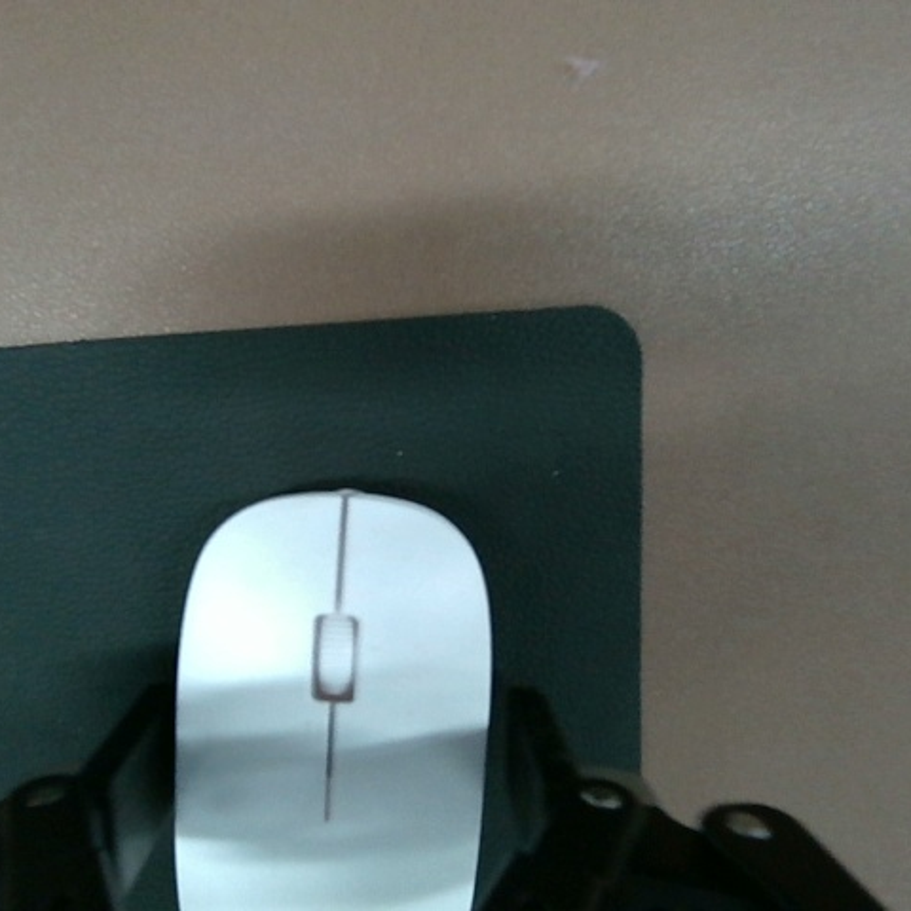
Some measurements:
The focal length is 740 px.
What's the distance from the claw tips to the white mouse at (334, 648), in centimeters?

4.4

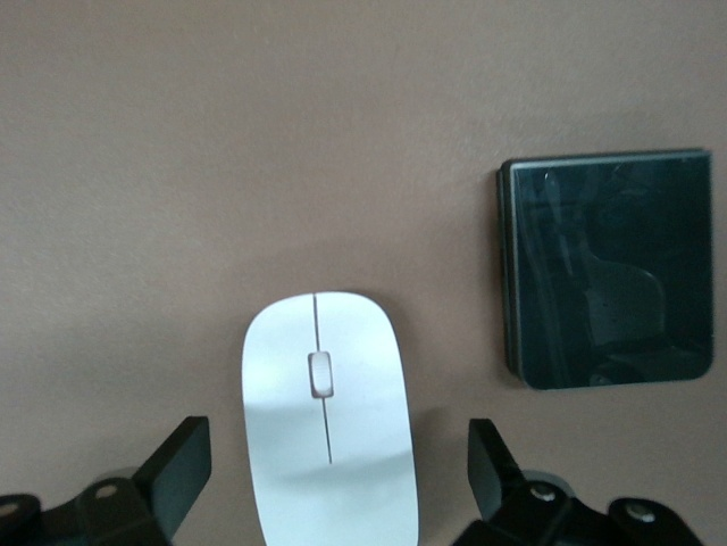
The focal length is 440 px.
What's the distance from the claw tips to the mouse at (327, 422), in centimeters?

2.3

